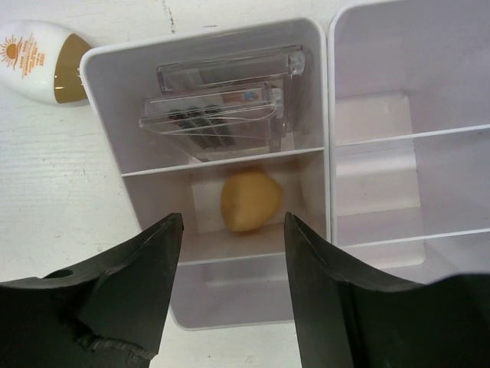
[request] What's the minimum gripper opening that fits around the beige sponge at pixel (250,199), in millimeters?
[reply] 49 millimeters
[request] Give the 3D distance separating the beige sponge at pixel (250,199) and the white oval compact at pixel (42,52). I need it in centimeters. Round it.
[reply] 20 centimeters
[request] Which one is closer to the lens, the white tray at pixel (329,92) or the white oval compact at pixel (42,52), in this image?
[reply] the white tray
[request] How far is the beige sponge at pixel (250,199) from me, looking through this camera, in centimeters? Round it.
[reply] 22 centimeters
